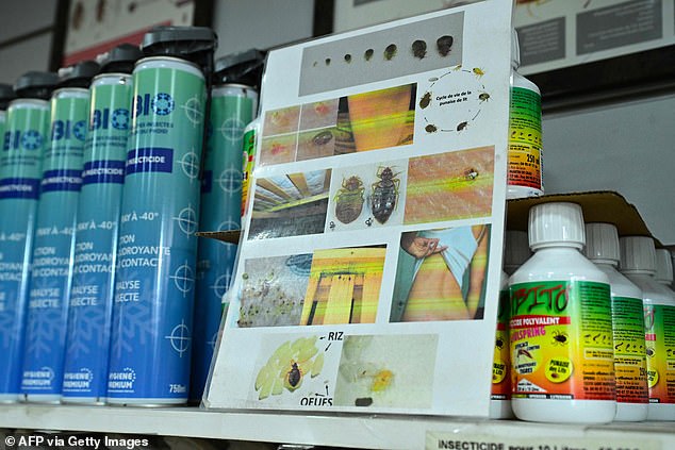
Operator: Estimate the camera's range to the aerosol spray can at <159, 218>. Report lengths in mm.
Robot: 943 millimeters.
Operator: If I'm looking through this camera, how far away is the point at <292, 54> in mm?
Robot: 922 millimeters.
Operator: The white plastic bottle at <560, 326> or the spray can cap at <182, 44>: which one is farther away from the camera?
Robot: The spray can cap.
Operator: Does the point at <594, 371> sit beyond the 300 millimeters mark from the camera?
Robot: Yes.
